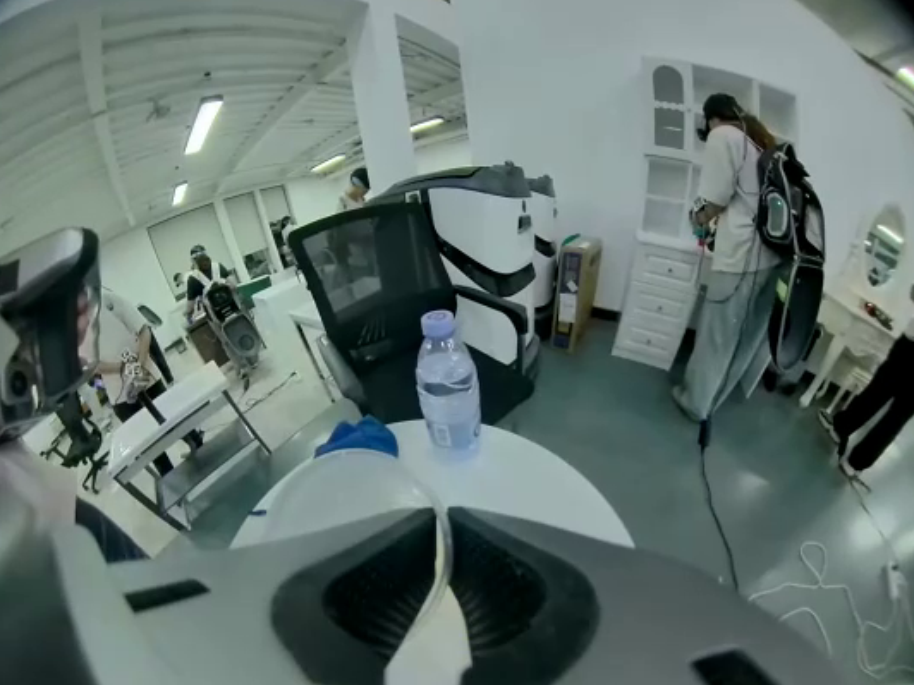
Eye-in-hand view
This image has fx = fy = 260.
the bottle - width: 6 cm
